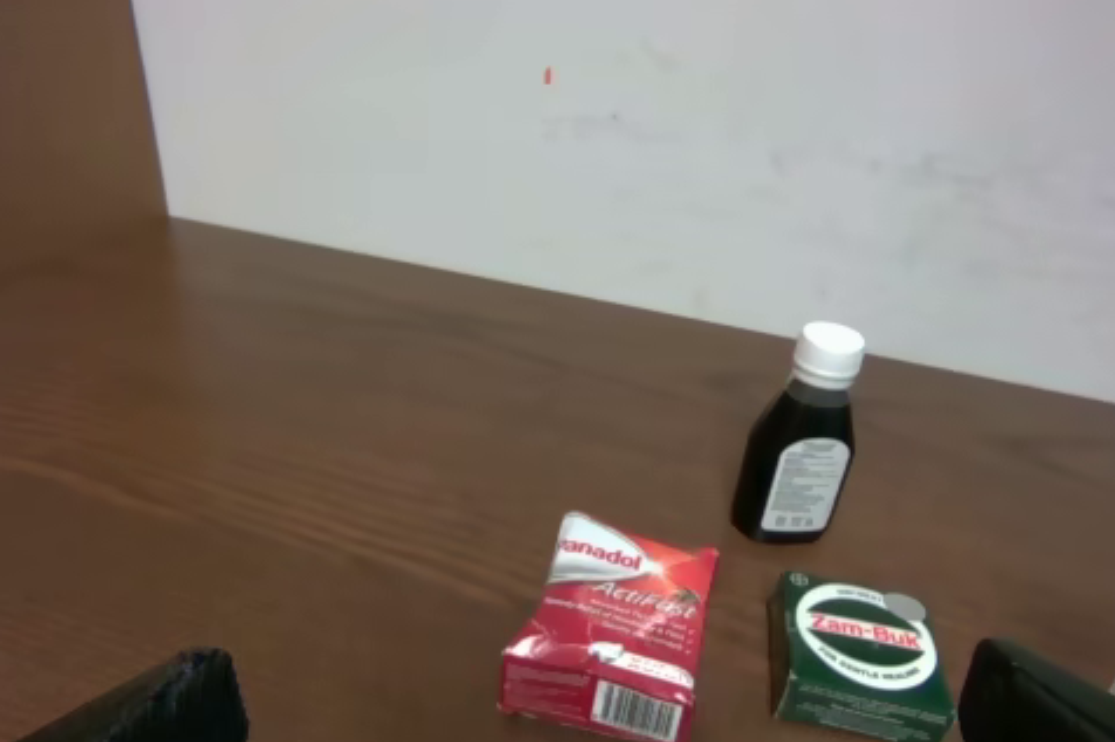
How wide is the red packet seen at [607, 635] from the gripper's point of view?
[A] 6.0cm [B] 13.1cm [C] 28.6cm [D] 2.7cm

A

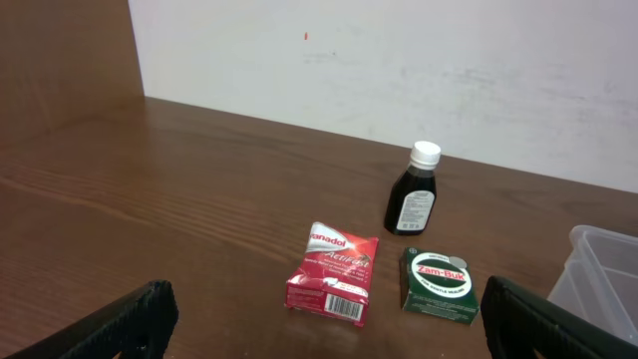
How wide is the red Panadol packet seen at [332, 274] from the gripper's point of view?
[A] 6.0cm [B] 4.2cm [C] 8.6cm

A

